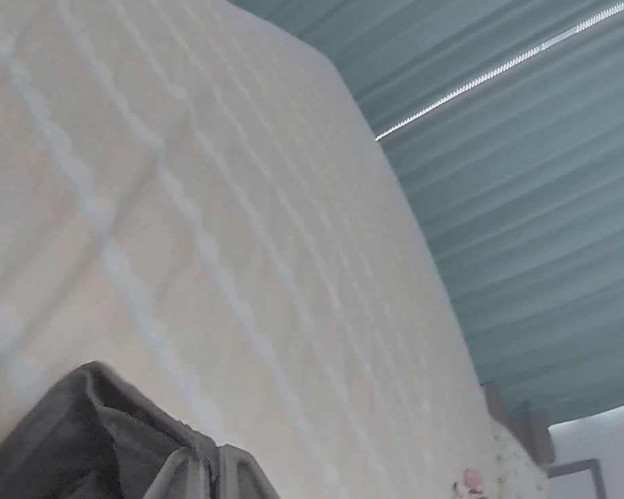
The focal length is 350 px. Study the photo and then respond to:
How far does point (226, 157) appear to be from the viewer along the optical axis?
1.057 feet

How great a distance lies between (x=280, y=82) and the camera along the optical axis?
0.57 m

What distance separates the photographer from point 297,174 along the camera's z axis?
1.485ft

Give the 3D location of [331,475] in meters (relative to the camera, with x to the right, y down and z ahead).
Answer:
(0.027, 0.197, 0.284)

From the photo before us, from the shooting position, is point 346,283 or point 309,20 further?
point 309,20

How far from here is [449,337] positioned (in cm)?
101.3

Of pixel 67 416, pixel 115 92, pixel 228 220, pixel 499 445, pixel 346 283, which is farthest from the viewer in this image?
pixel 499 445

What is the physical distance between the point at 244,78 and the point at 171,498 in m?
0.48

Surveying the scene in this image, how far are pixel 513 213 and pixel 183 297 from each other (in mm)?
1574

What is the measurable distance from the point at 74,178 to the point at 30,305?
0.270ft

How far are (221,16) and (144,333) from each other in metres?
0.52

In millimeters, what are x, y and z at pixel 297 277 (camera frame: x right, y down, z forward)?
(-14, 27, 350)

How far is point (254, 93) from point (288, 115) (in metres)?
0.09

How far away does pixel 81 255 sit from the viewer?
0.522ft

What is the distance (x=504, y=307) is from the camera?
1600 mm

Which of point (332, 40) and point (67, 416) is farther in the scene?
point (332, 40)

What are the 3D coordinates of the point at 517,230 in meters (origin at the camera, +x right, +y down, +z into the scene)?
(0.885, -0.089, 1.481)

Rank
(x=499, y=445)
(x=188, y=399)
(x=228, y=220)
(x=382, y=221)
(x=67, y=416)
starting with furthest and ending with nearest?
(x=499, y=445)
(x=382, y=221)
(x=228, y=220)
(x=188, y=399)
(x=67, y=416)

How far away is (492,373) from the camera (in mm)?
1735

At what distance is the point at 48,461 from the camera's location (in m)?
0.10

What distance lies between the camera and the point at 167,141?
0.26 meters

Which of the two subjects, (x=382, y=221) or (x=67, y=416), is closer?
(x=67, y=416)

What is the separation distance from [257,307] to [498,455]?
4.771 ft
